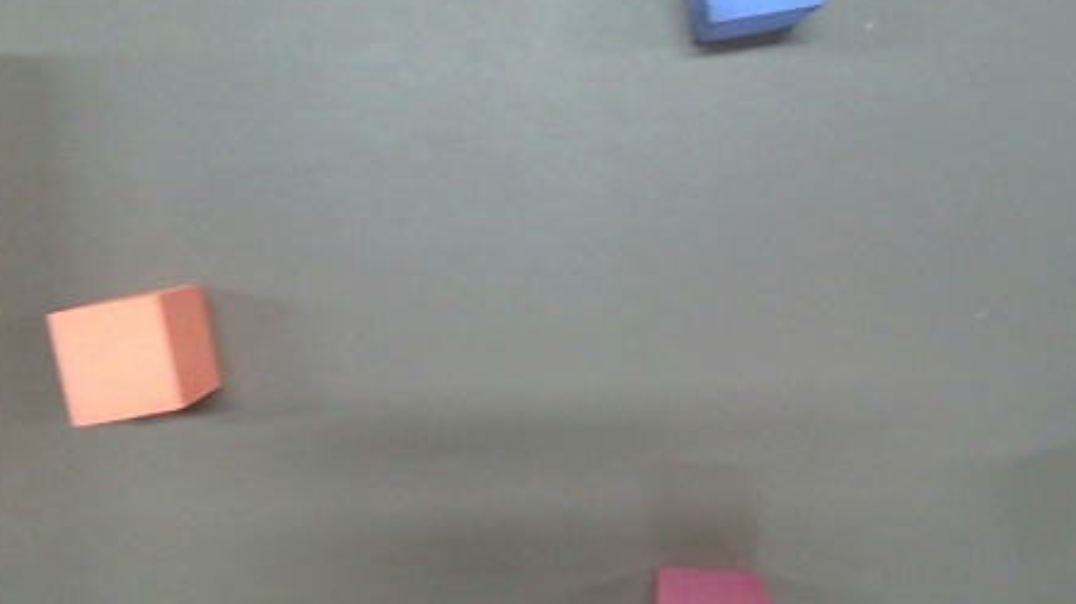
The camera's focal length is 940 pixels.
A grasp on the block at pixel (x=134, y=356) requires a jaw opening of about 8.0 cm.
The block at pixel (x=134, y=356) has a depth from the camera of 49.0 cm.
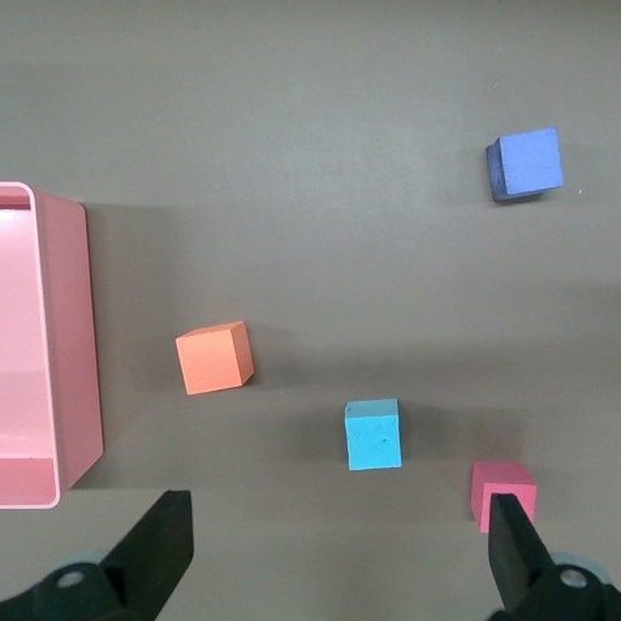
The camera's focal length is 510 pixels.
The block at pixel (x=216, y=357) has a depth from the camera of 52.8 cm.
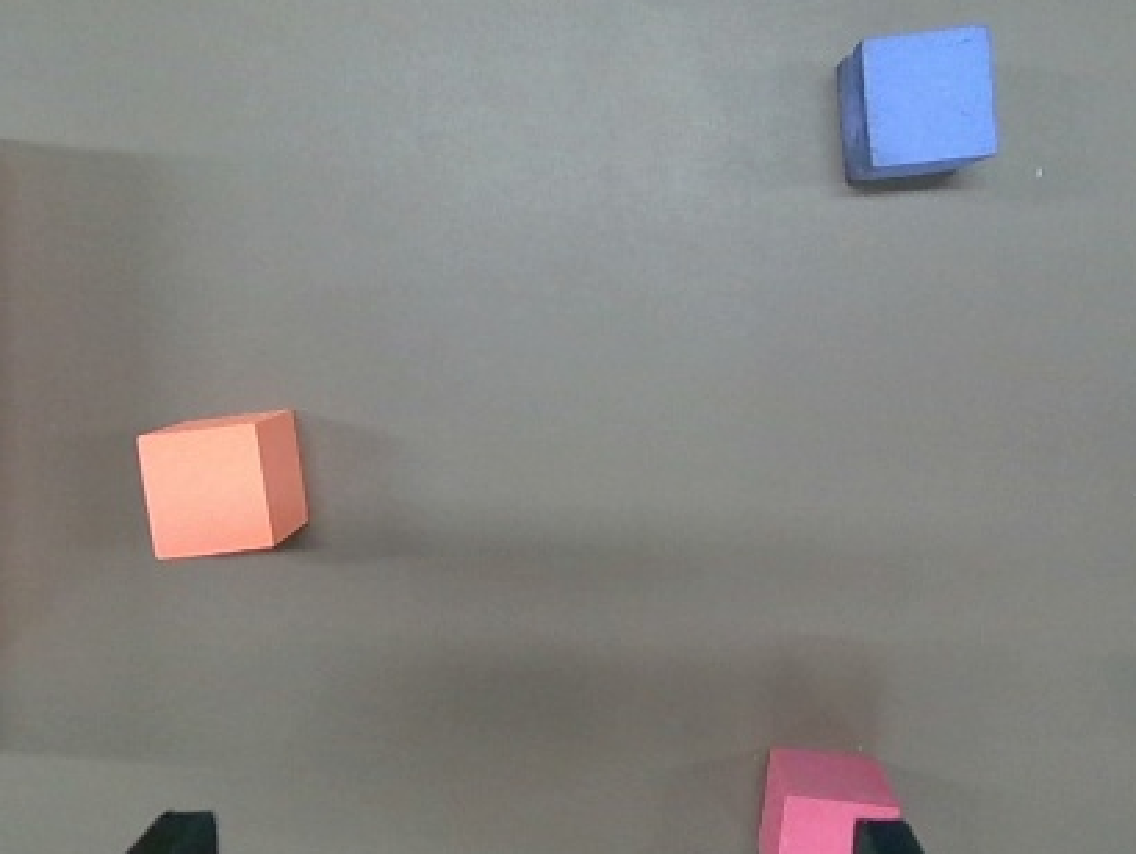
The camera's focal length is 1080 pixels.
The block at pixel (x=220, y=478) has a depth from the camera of 52.1 cm.
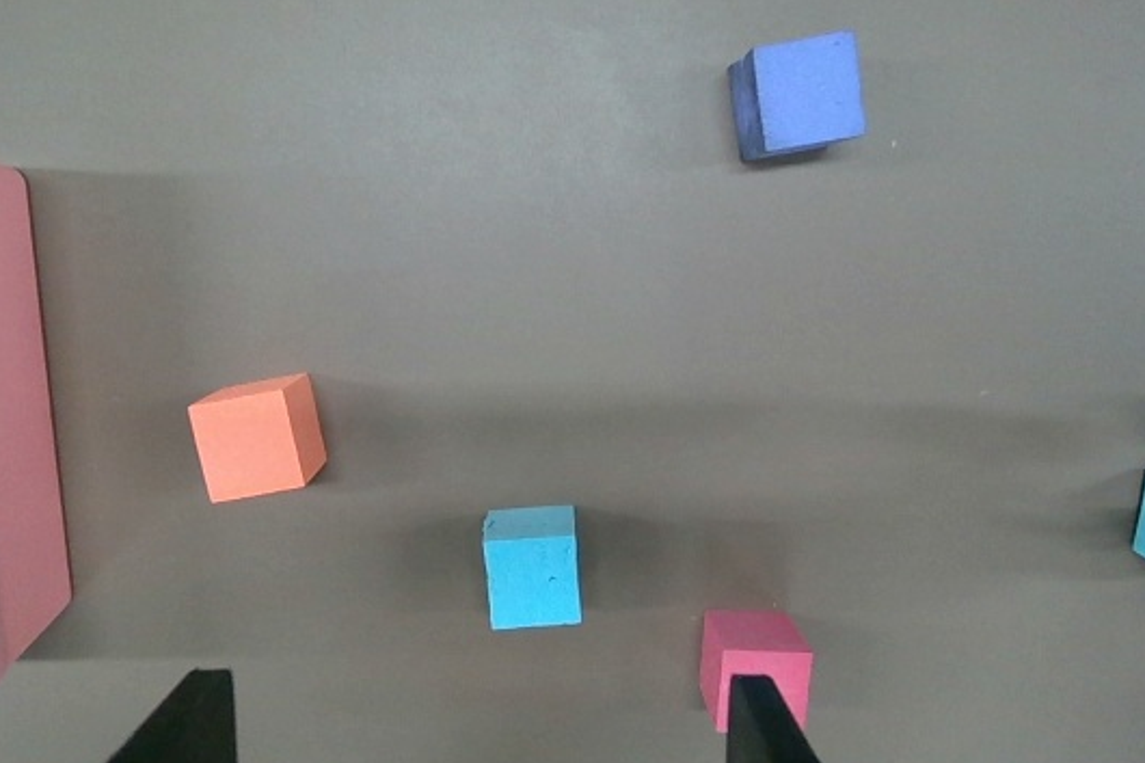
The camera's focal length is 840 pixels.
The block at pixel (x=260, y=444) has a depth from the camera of 50.6 cm.
